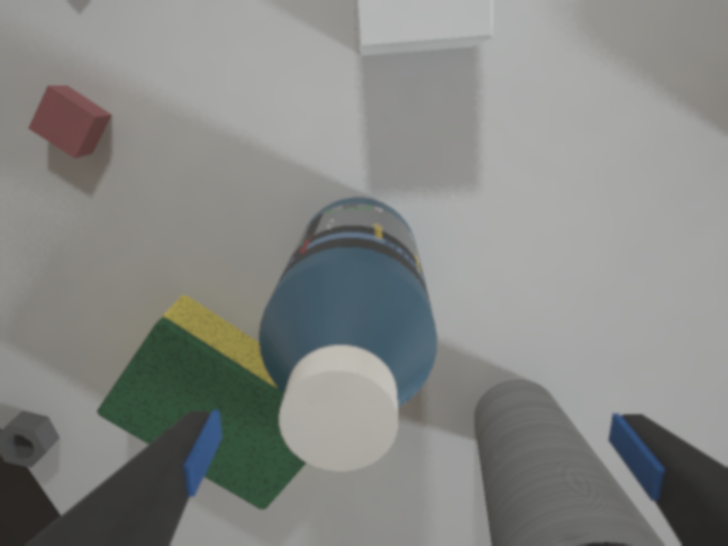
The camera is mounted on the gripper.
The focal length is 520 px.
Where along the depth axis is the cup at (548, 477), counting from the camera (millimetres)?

The camera is 205 millimetres from the cup at (548, 477).

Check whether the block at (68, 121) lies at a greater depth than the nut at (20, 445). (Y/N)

N

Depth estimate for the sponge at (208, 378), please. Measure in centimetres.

It's about 24.7 centimetres away.

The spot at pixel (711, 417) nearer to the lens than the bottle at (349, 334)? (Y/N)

N

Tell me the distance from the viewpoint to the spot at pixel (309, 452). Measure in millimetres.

Roughly 135 millimetres from the viewpoint.

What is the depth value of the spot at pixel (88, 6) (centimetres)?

The depth is 22.6 centimetres.

